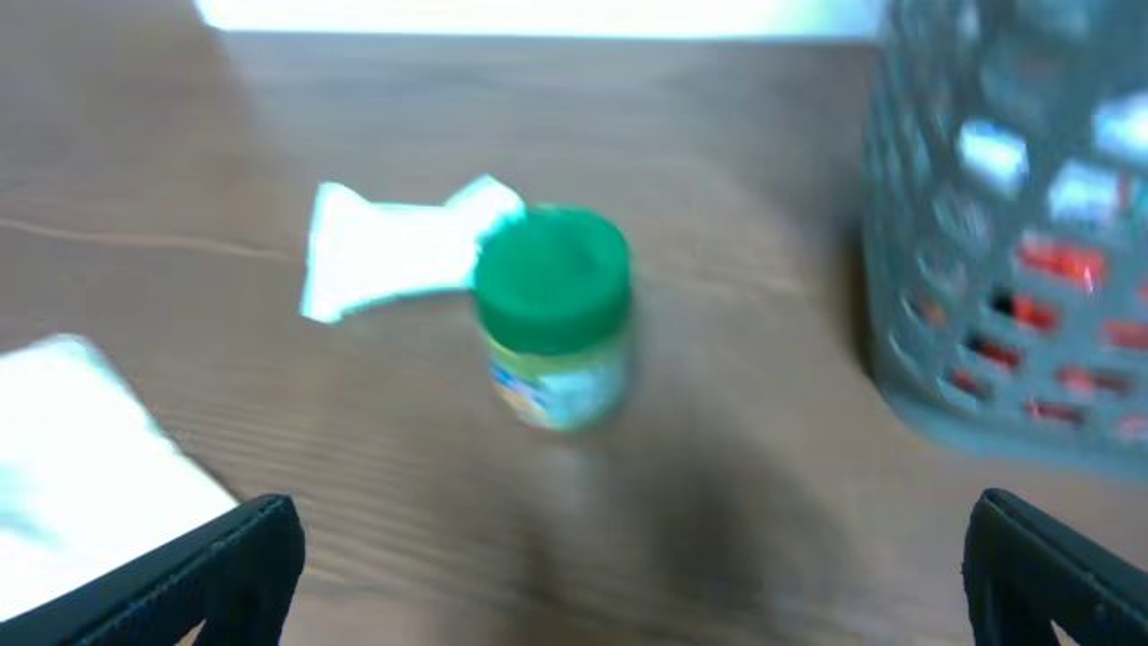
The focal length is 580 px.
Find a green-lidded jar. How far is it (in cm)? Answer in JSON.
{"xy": [551, 271], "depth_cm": 23.3}
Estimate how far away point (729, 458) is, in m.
0.263
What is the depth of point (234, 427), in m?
0.286
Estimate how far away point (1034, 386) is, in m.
0.203
